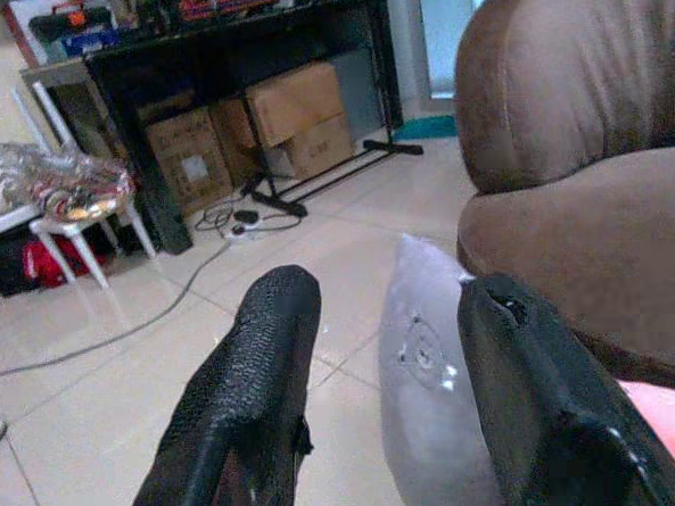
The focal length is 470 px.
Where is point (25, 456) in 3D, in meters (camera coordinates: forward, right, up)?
(1.036, -0.682, -0.446)

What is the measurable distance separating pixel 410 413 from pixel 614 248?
0.31m

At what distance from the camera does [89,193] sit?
4.983ft

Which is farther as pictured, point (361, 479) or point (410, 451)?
point (361, 479)

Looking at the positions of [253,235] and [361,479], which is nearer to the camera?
[361,479]

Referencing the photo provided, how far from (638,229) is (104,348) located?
1310mm

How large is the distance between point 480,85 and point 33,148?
1.54 metres

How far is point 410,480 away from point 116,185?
1360 millimetres

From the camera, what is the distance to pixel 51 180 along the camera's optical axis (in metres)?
1.47

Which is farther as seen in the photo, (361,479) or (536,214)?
(361,479)

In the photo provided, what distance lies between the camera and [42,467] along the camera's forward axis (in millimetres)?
999

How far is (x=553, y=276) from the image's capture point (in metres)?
0.54

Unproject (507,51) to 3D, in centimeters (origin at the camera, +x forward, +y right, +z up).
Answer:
(68.0, 25.1, 29.8)

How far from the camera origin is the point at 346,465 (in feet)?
2.71

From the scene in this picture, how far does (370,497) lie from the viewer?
2.506 feet

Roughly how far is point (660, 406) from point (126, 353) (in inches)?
48.43

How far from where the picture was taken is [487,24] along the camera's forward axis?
2.302 ft

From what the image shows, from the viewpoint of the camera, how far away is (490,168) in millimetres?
730

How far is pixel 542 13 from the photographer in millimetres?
700

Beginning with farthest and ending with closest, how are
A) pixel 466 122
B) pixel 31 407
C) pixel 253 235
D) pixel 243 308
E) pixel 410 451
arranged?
pixel 253 235
pixel 31 407
pixel 466 122
pixel 410 451
pixel 243 308

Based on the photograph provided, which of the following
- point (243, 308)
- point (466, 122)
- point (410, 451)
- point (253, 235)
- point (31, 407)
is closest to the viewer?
point (243, 308)

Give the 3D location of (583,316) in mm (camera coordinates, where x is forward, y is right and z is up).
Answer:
(491, 265, -69)

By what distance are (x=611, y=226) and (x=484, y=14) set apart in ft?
1.29
